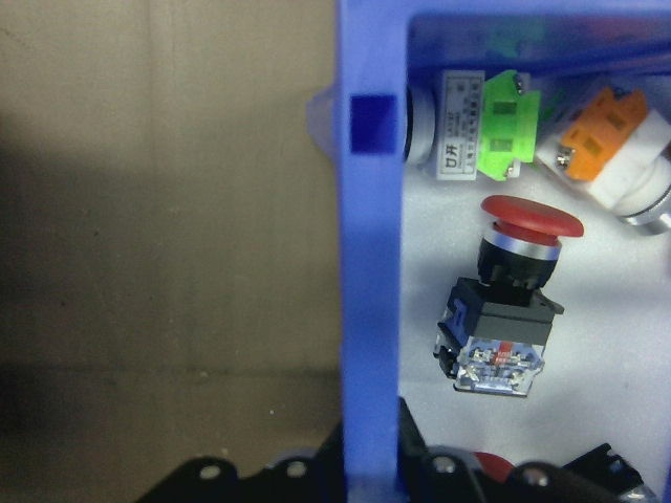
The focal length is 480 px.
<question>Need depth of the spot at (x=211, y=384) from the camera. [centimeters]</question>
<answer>26.2 cm</answer>
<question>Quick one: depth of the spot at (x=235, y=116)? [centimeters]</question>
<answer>22.3 cm</answer>
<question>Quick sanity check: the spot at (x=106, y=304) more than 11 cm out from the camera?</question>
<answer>yes</answer>
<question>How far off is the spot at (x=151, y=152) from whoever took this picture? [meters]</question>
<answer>0.225 m</answer>
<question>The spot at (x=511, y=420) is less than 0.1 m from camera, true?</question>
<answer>no</answer>
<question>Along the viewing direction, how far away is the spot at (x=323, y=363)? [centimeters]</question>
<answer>26.3 cm</answer>
